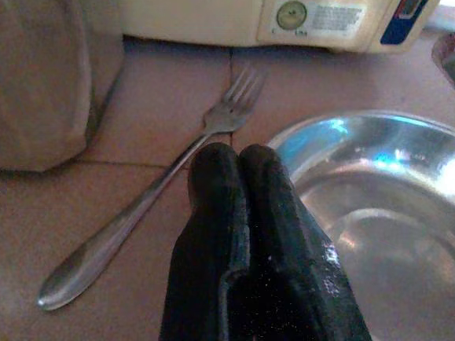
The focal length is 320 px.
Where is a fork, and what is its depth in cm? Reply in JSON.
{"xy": [151, 200], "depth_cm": 15.7}
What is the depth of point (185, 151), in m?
0.176
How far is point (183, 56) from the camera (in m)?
0.232
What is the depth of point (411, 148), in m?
0.185
